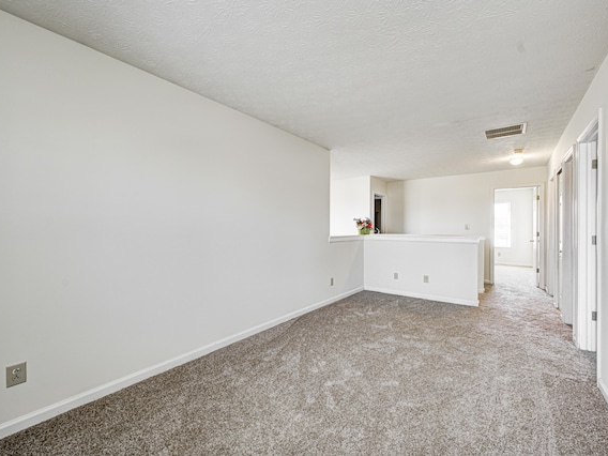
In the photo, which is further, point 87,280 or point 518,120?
point 518,120

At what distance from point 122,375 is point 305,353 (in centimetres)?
143

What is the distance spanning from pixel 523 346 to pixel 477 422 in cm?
154

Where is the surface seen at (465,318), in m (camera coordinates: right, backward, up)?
(2.01, -3.65, -1.12)

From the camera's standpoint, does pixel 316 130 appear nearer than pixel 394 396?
No

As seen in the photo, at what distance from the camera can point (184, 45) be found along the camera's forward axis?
1973 mm

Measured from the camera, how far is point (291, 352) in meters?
2.73

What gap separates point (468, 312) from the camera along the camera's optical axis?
392 centimetres

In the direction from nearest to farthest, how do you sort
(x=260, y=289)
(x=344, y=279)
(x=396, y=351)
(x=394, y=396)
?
1. (x=394, y=396)
2. (x=396, y=351)
3. (x=260, y=289)
4. (x=344, y=279)

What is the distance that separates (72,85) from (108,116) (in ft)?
0.82

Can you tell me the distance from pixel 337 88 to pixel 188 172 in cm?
148

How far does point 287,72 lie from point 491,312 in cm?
389

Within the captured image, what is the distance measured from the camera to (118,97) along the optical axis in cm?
218

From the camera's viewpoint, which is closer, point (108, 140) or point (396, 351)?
point (108, 140)

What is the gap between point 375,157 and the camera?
4.96 meters

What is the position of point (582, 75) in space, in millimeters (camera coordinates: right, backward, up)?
(2168, -2261, 1184)

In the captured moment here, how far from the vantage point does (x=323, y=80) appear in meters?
2.42

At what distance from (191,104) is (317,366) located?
249cm

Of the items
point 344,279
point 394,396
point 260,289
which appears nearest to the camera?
point 394,396

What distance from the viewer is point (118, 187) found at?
7.13 ft

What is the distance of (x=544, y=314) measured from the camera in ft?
12.6

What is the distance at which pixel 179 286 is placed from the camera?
2531 millimetres

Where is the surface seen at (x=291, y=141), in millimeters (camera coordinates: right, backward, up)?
(-151, -3792, 1097)
